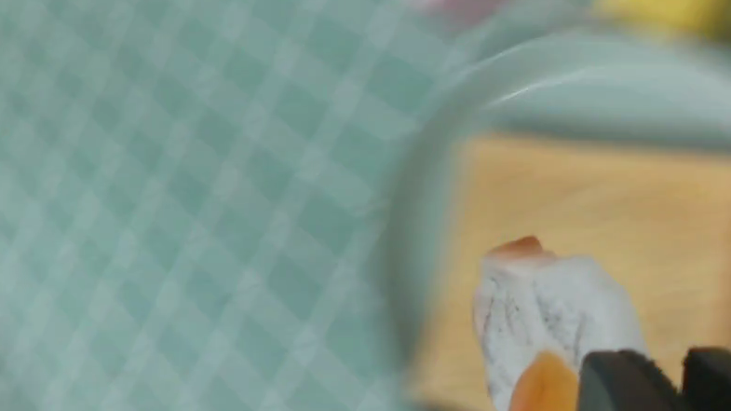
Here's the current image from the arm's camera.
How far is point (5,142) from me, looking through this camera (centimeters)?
61.6 centimetres.
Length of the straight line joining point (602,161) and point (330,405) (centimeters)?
17.5 centimetres.
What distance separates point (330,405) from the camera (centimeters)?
40.1 centimetres.
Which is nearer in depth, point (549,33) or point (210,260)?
Point (549,33).
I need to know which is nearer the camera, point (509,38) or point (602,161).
Point (602,161).
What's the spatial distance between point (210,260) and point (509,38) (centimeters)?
20.4 centimetres.
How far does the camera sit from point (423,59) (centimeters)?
39.9 centimetres.
